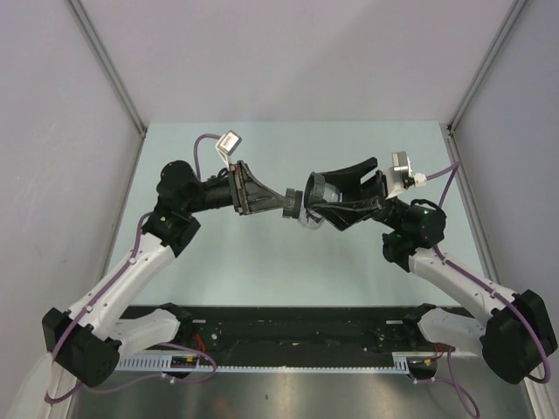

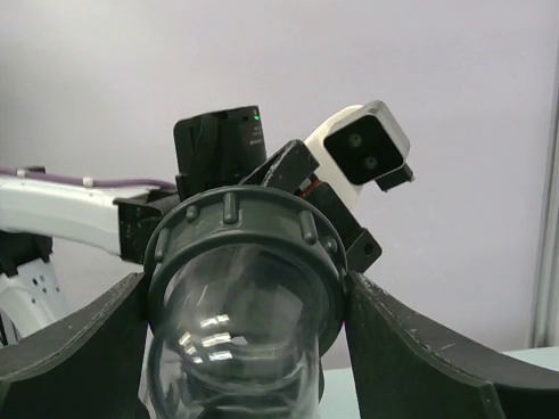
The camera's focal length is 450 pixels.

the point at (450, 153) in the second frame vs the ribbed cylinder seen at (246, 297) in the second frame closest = the ribbed cylinder seen at (246, 297) in the second frame
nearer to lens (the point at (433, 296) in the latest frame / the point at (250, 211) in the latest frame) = the point at (250, 211) in the latest frame
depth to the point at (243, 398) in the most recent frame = 122 mm
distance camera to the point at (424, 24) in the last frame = 765 mm
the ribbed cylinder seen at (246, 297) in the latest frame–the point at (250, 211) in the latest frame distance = 27 mm
